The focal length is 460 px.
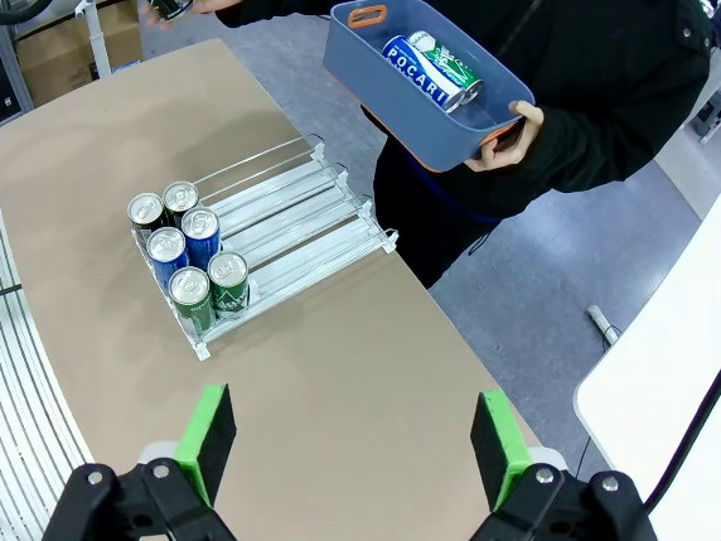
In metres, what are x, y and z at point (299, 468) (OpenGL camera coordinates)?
(-0.085, -0.280, -0.598)

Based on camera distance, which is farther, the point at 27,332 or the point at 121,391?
the point at 27,332

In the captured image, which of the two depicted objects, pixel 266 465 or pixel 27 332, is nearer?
pixel 266 465

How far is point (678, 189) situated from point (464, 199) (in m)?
2.76

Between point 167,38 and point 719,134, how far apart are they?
4.81 m

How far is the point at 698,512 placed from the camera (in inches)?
27.15

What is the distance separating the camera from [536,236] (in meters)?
2.09

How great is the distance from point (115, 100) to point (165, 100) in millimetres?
114

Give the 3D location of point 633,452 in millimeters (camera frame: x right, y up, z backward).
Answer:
(533, -350, -722)

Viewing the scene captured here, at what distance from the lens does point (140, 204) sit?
0.59 m

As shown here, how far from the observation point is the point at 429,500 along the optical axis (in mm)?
615

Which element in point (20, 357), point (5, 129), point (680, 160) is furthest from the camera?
point (680, 160)

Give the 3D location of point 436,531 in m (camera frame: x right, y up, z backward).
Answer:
(0.117, -0.388, -0.595)

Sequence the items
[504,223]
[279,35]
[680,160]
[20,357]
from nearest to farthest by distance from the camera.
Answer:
[20,357], [504,223], [279,35], [680,160]

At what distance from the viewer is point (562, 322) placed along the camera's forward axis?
1921 mm

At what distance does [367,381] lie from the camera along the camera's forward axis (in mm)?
676

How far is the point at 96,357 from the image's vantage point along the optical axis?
596 mm

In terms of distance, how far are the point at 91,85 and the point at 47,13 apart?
1443mm

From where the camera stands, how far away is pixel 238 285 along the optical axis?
1.844 feet

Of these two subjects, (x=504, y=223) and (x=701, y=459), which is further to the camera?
(x=504, y=223)

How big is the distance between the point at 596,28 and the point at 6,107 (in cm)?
211.3

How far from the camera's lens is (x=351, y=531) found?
0.57 m

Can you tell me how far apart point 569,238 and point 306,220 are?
1791 mm
